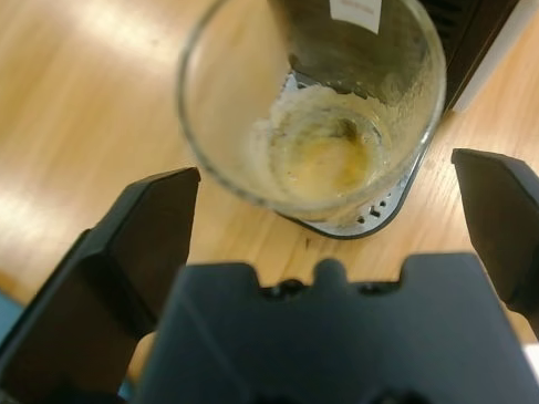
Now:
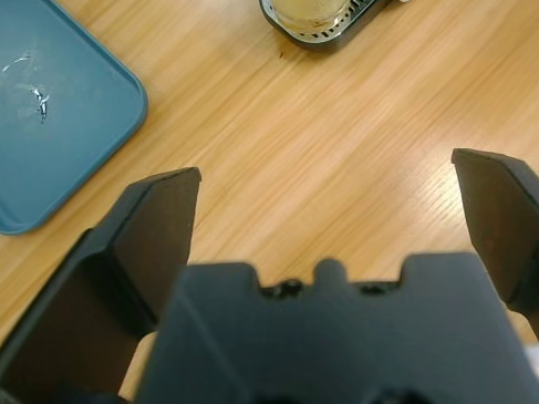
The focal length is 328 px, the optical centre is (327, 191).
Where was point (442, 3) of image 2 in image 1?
[513, 91]
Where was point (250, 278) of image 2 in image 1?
on the gripper
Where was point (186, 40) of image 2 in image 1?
hidden
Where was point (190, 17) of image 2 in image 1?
hidden
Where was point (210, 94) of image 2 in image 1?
hidden
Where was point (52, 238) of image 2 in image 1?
out of view
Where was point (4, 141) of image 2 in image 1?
out of view
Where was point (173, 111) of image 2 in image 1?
hidden
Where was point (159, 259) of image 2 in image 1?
on the gripper
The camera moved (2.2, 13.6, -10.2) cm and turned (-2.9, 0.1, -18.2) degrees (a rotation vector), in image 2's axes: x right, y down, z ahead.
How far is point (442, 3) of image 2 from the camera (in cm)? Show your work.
Match in image 1: (513, 91)
Lens distortion: small
Corrected for the turn = (513, 91) rotated by (2.9, -0.1, 18.2) degrees = (539, 137)
Shift in y = 137 - 3 = 134 px
Pixels from centre = 137 - 191 = -54 px
Depth = (focal length * move down - pixels from centre * move ahead) / shift = (328 * 13.6 - (-54) * (-10.2)) / 134 = (4460.8 - 550.8) / 134 = 3910 / 134 = 29.2 cm
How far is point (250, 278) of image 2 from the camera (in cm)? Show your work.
Match in image 1: it moves with the camera, so can't triangulate
Estimated depth ≈ 5.6 cm
